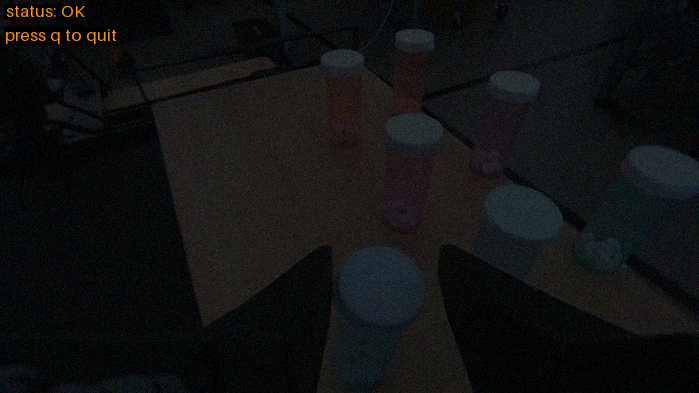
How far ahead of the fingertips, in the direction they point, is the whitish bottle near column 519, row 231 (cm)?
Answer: 0.9 cm.
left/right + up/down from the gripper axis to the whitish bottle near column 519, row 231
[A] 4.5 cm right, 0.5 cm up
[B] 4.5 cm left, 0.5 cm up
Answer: A
